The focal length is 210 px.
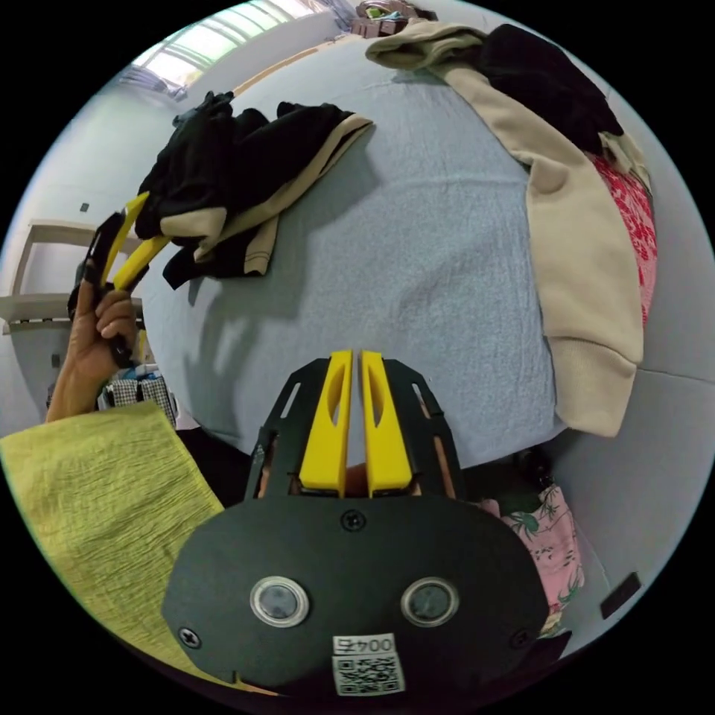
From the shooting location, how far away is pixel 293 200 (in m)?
0.156

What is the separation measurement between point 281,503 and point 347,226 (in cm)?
18.5

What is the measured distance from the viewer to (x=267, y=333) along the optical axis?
18.3 cm

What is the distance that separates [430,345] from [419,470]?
9.5 cm

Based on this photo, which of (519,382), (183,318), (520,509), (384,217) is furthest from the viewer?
(520,509)

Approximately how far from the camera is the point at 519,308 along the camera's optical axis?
0.116 metres

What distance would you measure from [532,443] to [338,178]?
0.286 m

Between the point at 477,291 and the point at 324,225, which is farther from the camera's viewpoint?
the point at 324,225

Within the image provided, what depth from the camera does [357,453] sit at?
0.162m

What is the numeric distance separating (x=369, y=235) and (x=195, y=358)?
0.869 ft

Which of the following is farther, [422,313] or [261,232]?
[261,232]

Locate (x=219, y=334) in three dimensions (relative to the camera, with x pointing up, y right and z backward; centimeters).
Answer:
(3.2, -16.3, -20.9)

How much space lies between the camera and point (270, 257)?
0.178 metres

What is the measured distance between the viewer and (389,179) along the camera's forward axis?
0.137m

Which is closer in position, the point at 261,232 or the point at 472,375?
the point at 472,375

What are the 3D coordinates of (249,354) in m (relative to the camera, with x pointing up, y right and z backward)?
(0.007, -0.112, -0.193)

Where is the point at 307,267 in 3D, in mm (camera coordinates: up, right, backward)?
(82, -44, -165)

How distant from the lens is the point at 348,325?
15.6cm

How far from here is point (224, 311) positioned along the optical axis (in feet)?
0.667

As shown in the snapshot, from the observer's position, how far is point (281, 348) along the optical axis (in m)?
0.178

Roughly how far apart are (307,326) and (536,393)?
18.6 cm

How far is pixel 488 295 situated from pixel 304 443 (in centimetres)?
14.3

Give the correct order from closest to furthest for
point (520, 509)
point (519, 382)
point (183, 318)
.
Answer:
point (519, 382) < point (183, 318) < point (520, 509)
